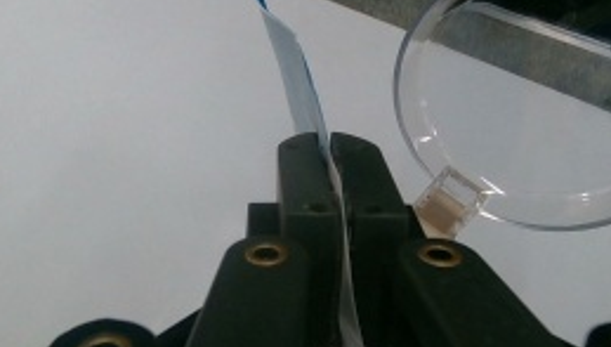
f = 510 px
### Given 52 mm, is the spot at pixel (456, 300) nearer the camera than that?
no

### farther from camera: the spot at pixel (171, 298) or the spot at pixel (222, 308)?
spot at pixel (171, 298)

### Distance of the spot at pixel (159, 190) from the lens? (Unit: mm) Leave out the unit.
271

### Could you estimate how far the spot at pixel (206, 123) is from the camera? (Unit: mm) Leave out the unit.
300

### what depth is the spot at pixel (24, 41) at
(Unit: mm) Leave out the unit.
308

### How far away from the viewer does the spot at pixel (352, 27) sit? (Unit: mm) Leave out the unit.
371

